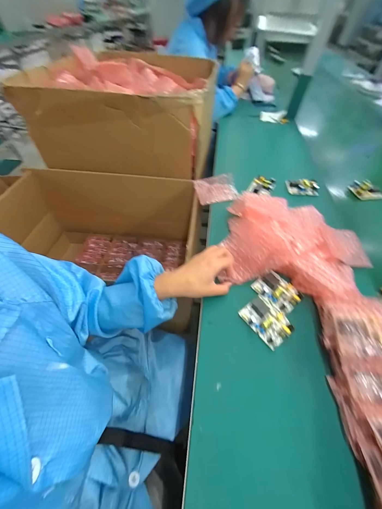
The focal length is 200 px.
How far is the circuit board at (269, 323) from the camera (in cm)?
35.7
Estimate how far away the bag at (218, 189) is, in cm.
60.3
